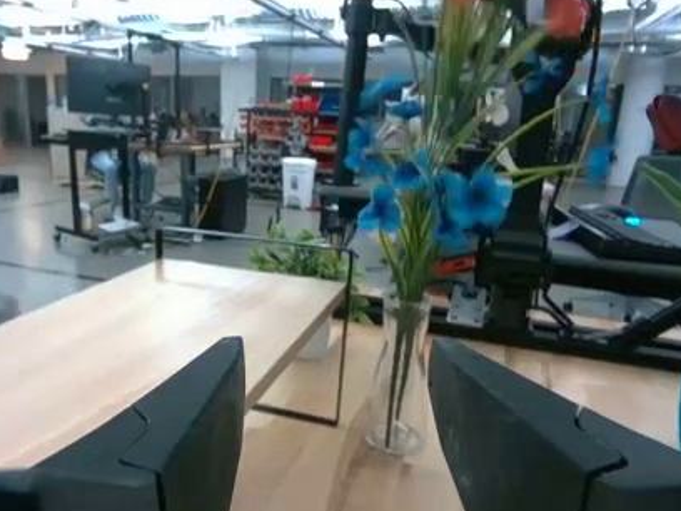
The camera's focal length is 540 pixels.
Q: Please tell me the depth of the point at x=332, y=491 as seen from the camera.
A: About 429 mm
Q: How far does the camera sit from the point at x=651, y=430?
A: About 589 mm
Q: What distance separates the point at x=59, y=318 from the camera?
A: About 363 mm
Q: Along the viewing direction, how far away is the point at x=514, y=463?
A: About 75 mm
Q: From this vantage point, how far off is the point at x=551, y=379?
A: About 682 mm
